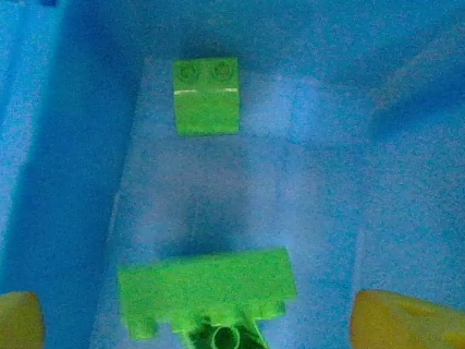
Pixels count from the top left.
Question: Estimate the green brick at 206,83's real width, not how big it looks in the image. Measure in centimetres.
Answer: Approximately 3cm.

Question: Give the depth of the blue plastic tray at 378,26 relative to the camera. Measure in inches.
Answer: Approximately 6in.

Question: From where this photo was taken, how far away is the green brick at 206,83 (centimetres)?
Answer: Approximately 20cm.

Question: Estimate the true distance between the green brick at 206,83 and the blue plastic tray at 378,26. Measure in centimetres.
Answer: Approximately 8cm.

